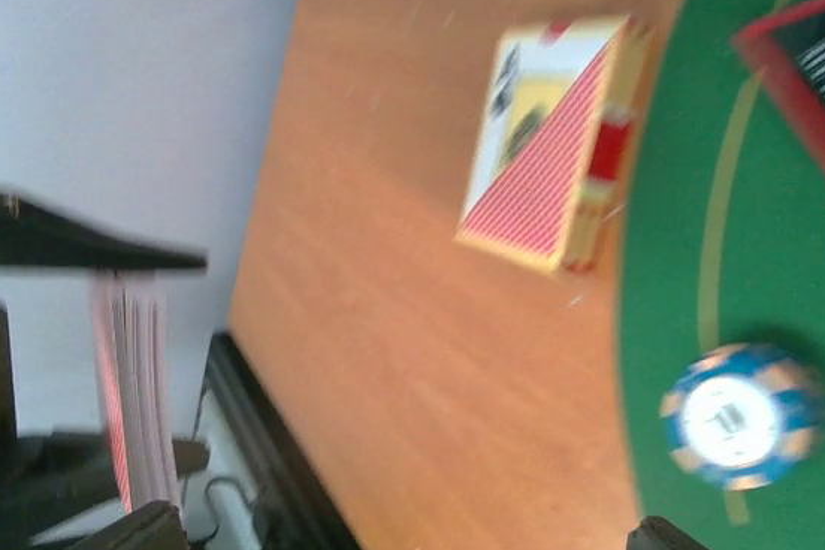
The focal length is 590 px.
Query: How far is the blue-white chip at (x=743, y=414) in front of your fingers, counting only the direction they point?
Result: Roughly 7.5 centimeters ahead of the tips.
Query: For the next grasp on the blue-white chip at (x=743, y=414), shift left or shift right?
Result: Right for the blue-white chip at (x=743, y=414).
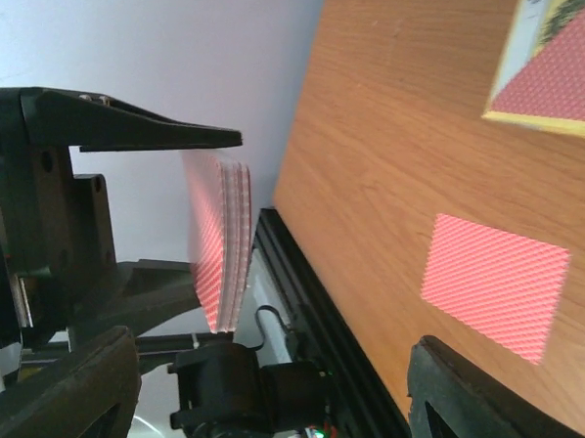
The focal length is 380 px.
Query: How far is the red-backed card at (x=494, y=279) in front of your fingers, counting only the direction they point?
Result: Roughly 11.5 centimeters ahead of the tips.
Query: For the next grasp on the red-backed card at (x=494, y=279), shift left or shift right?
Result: Right for the red-backed card at (x=494, y=279).
